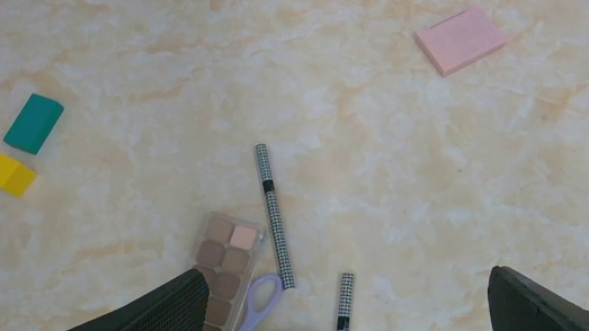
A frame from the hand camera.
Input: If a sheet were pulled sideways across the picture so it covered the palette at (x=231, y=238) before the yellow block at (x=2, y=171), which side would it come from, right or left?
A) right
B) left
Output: A)
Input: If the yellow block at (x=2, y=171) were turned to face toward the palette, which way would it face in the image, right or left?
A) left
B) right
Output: B)
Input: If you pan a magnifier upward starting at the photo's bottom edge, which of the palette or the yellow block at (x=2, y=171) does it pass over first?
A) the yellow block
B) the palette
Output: B)
